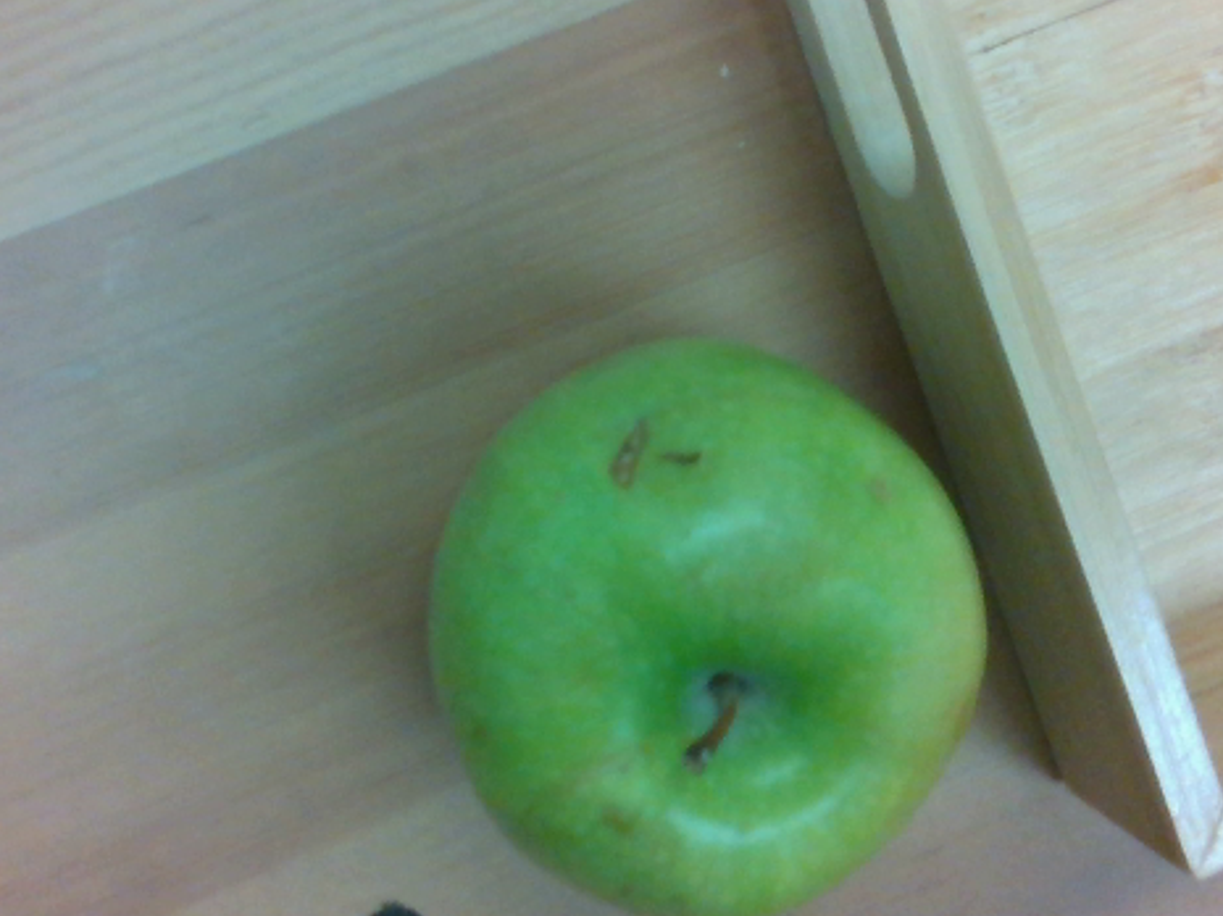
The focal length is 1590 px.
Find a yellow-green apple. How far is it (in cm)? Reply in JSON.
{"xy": [708, 627], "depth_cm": 17.9}
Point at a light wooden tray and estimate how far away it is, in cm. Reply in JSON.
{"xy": [1045, 146], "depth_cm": 24.6}
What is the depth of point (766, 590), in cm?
17.8
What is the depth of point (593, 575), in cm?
18.0
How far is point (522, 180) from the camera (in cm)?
24.0
